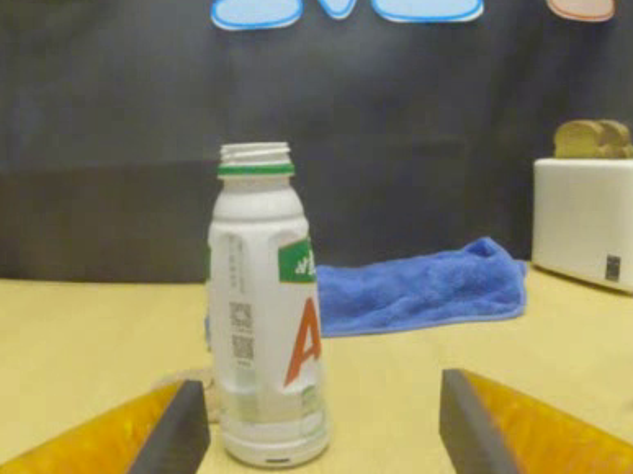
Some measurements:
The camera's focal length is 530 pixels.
Q1. Pick the farther one: pixel (x=458, y=198) or pixel (x=437, y=286).
A1. Pixel (x=458, y=198).

Q2. depth check: pixel (x=504, y=281) vs pixel (x=87, y=270), which is farther
A2. Pixel (x=87, y=270).

Q3. Between pixel (x=362, y=290) and pixel (x=445, y=242), which is further from where the shot was taken?
A3. Pixel (x=445, y=242).

Q4. Need depth of pixel (x=537, y=182) from the camera.
A4. Roughly 646 mm.

